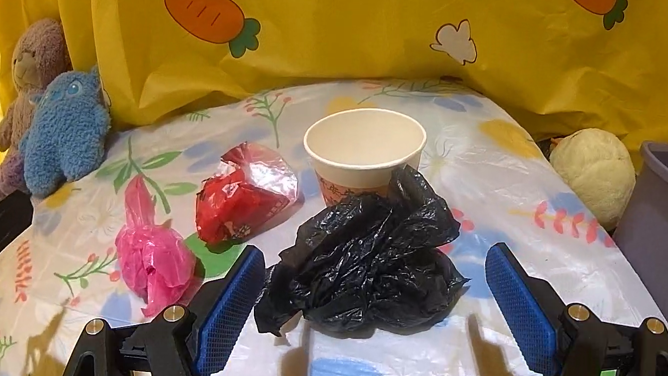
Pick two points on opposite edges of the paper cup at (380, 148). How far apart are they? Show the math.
True span ≈ 6.6 cm
Edges: (312, 162), (426, 140)
Span in pixels = sqrt((426 - 312)^2 + (162 - 140)^2) = 116 px
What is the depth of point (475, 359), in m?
0.14
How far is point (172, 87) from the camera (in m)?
0.36
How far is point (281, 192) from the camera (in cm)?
22.8
